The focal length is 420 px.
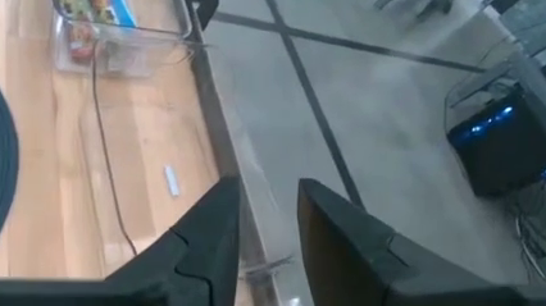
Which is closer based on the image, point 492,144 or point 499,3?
point 492,144

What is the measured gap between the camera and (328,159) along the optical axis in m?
2.12

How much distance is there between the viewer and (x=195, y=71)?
23.41 inches

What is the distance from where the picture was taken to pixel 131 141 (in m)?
0.47

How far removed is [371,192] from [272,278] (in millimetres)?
1782

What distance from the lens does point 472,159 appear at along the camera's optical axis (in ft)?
9.47

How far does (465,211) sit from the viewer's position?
8.572ft

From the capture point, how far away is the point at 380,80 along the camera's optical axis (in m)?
2.84

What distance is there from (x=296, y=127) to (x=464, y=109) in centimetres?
175.1

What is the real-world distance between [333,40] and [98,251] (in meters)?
2.58

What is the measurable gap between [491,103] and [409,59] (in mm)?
680

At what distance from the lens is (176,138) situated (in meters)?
0.52

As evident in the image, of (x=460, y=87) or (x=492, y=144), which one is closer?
(x=492, y=144)

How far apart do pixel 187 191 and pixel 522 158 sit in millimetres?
2706

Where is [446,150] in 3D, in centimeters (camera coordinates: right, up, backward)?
(113.9, 2.1, -287.4)

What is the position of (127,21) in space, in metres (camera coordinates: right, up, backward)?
(-0.196, 0.178, -0.531)

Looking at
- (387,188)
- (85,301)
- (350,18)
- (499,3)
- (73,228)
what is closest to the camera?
(85,301)

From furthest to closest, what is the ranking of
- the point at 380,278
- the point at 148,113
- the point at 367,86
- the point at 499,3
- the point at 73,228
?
the point at 499,3, the point at 367,86, the point at 148,113, the point at 73,228, the point at 380,278

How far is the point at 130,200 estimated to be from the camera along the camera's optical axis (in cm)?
44.0

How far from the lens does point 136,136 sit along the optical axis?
0.48 metres

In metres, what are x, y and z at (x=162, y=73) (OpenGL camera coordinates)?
(-0.154, 0.110, -0.556)

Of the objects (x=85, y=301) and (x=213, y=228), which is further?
(x=213, y=228)

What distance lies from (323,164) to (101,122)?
5.469ft
